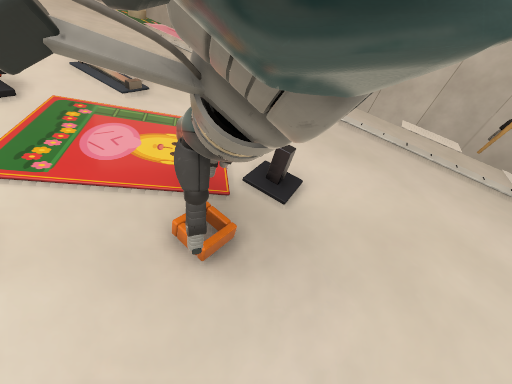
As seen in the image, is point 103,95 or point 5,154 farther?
point 103,95

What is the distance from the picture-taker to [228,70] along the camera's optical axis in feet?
0.279

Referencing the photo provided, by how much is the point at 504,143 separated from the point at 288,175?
1.639 metres

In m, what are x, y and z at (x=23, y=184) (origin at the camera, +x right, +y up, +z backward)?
(-0.302, 0.010, -0.309)

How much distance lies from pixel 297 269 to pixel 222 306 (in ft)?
0.368

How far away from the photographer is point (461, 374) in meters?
0.268

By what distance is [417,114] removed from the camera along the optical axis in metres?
1.498

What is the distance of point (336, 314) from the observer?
284 millimetres

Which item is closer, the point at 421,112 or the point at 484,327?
the point at 484,327

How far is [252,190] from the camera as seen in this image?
421mm

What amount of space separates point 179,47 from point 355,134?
825 mm

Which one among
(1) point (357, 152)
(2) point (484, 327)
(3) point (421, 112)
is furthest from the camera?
(3) point (421, 112)

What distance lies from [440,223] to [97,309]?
60.3cm

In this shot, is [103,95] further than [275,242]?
Yes

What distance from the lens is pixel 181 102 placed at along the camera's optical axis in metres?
0.621

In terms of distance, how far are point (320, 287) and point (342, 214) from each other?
17.0cm

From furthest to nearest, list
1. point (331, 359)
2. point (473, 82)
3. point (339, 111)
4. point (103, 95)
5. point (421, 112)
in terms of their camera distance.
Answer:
point (421, 112) → point (473, 82) → point (103, 95) → point (331, 359) → point (339, 111)

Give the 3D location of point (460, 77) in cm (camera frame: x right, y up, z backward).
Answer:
(113.9, 63.8, -132.6)

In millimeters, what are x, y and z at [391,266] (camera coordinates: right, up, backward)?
(209, -115, -367)

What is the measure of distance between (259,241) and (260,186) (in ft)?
0.381

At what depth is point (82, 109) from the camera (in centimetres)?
46.6

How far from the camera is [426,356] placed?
273mm

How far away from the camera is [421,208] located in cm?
52.5
